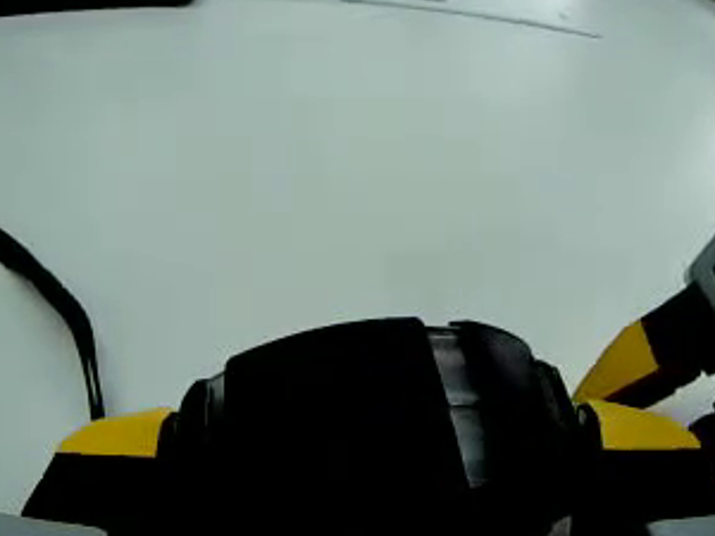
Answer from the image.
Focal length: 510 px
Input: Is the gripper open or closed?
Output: The gripper looks closed on a dark, rounded object.
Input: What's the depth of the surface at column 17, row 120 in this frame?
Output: around 244 mm
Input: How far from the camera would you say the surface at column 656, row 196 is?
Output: around 291 mm
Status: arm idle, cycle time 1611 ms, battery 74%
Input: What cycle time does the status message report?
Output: 1611 ms
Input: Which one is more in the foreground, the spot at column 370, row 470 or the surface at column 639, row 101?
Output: the spot at column 370, row 470
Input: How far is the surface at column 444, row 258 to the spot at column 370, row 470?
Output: around 160 mm
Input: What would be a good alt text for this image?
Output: A wrist-camera view of black and yellow gripper parts and a dark rounded object over a plain pale surface.
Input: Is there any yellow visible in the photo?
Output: Yes, there is.
